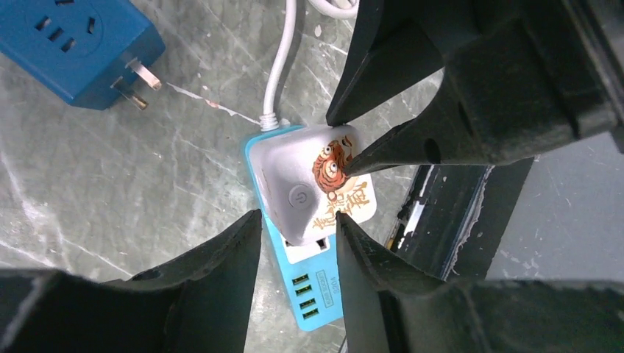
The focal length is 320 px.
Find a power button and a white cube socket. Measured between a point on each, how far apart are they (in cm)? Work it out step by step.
Power button: at (299, 195), depth ≈ 16.2 cm
White cube socket: at (299, 159), depth ≈ 16.2 cm
Gap across the image ≈ 1.8 cm
Depth gap = 16.2 - 16.2 = 0.0 cm
Straight-line distance = √(gap across the image² + depth gap²) = √(1.8² + 0.0²) = 1.8 cm
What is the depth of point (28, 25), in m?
0.146
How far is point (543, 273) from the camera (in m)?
0.366
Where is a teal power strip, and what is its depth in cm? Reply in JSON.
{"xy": [308, 275], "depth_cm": 24.3}
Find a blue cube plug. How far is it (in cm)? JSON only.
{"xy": [85, 43], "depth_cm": 15.3}
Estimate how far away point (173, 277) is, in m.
0.072
